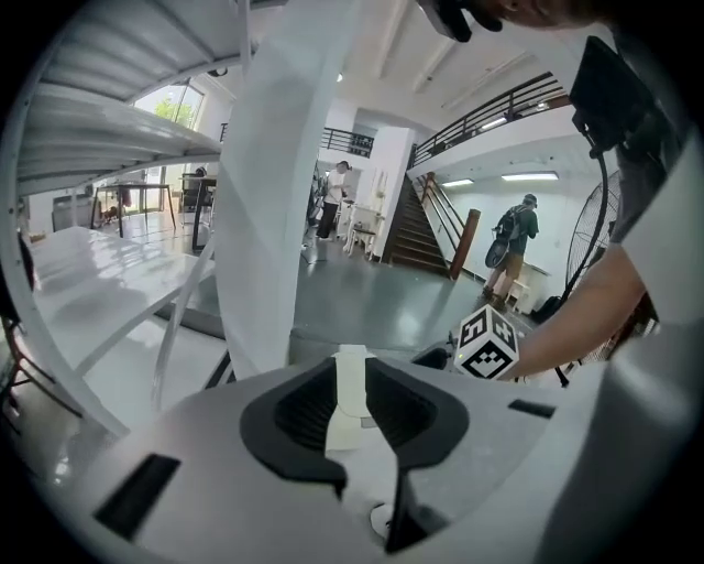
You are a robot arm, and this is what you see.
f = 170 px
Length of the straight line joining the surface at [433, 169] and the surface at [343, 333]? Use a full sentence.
The actual distance between the surface at [433, 169] and the surface at [343, 333] is close to 5.25 m.
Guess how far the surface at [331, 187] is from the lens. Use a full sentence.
The surface at [331, 187] appears at a camera distance of 3.08 m.
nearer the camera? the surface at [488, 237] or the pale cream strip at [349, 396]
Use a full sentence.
The nearer to the camera, of the surface at [488, 237] and the pale cream strip at [349, 396], is the pale cream strip at [349, 396].
